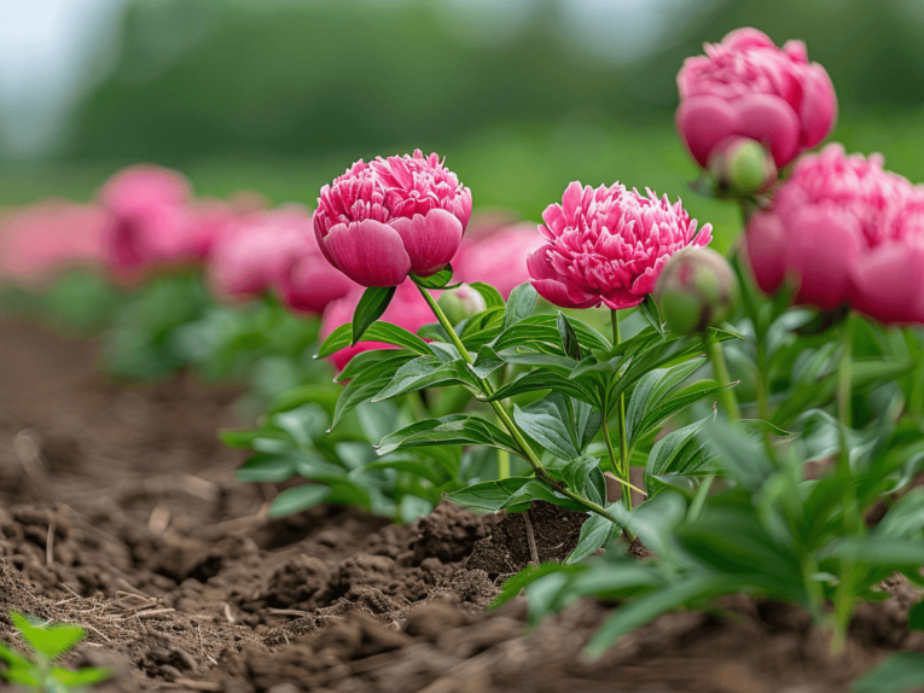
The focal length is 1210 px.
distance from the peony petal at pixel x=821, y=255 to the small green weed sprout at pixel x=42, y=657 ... 48.3 cm
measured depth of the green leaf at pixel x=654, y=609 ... 60.1 cm
